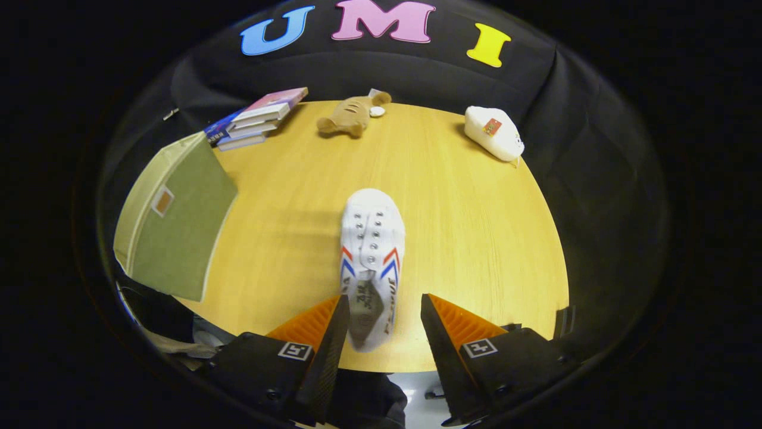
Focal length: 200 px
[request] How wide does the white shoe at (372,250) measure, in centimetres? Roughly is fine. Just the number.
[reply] 7
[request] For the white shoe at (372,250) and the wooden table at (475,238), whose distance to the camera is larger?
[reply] wooden table
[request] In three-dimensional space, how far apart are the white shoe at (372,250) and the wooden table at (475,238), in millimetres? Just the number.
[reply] 175
